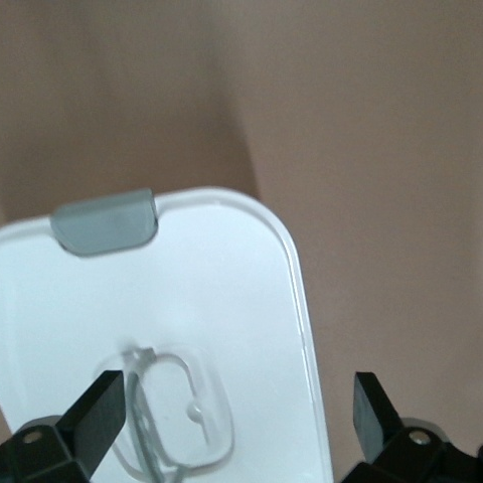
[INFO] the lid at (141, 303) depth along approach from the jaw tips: 10.3 centimeters
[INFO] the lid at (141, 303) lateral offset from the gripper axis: 7.4 centimeters to the left
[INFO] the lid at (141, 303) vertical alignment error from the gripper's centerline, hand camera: 1.4 centimeters up
